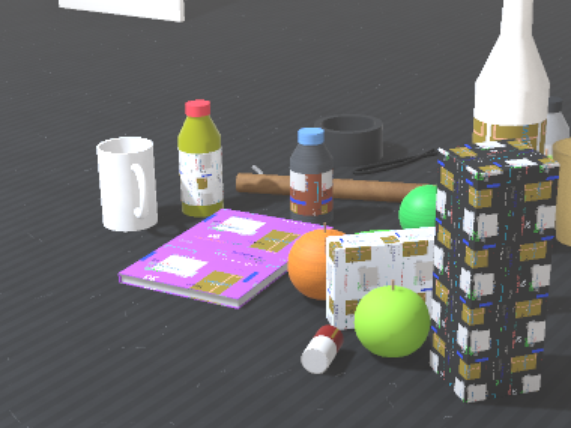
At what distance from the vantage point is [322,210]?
1.353 metres

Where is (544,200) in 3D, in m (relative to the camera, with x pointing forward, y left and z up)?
(0.919, -0.206, 0.010)

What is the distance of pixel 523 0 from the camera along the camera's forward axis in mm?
1186

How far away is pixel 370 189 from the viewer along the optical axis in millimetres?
1423

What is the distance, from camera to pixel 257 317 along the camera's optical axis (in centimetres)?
112.7

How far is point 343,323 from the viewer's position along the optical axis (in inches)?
43.16

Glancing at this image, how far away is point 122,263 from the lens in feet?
4.144

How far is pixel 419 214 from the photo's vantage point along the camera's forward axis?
1.266 m

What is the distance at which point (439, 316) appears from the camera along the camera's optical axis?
3.263 ft

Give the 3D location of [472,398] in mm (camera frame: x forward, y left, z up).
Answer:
(965, -159, -158)

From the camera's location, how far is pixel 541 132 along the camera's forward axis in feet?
4.018
